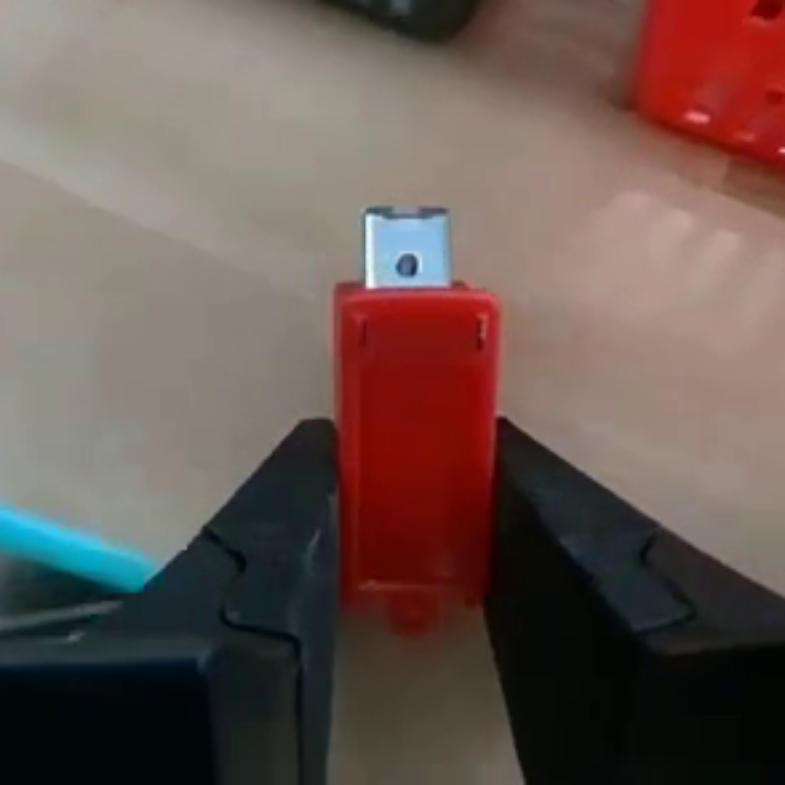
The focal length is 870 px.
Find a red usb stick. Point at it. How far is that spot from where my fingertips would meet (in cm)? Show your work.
Where the fingertips would meet: pixel (414, 453), depth ≈ 10.9 cm
Red usb stick: pixel (412, 321), depth ≈ 8.3 cm
Ahead = object depth - fingertip depth = 8.3 - 10.9 = -2.6 cm
Right of the fingertips ≈ -0.3 cm
Down from the fingertips ≈ -1.7 cm
Straight-line distance = √(ahead² + right² + down²) = √((-2.6)² + (-0.3)² + (-1.7)²) = 3.1 cm
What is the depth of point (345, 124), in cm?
13.6
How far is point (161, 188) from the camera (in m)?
0.132
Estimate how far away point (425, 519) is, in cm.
8.9
